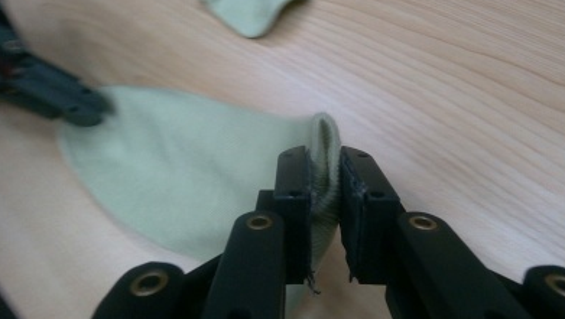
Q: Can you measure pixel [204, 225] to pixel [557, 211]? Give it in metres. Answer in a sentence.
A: The distance of pixel [204, 225] from pixel [557, 211] is about 0.16 m.
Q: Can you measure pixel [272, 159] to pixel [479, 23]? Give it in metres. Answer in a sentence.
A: The distance of pixel [272, 159] from pixel [479, 23] is about 0.15 m.
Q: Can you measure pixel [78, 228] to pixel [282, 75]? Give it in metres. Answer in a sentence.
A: The distance of pixel [78, 228] from pixel [282, 75] is about 0.14 m.
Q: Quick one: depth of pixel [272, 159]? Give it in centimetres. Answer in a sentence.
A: Looking through the camera, pixel [272, 159] is about 14 cm away.
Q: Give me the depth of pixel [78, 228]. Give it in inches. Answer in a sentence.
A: The depth of pixel [78, 228] is 6 in.
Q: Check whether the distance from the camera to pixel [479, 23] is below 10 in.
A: Yes.
